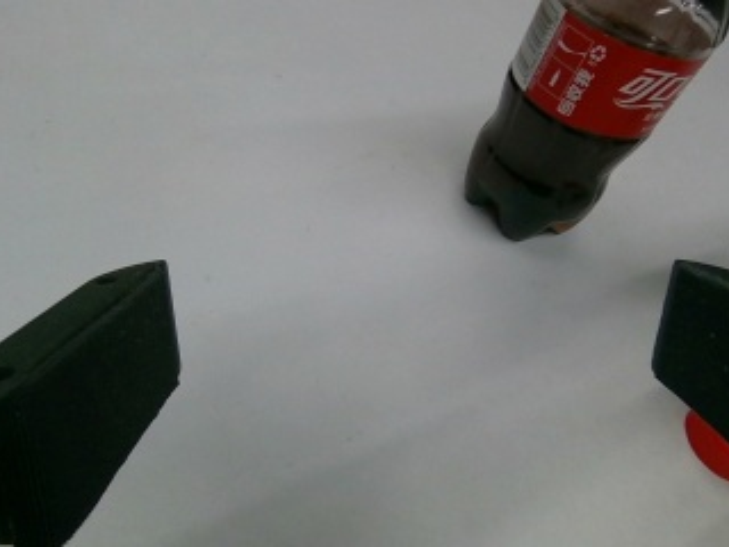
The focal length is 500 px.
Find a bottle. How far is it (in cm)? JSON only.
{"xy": [611, 53], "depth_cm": 16.0}
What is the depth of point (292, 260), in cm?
20.2
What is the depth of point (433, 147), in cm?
26.6
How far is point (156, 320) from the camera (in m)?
0.084
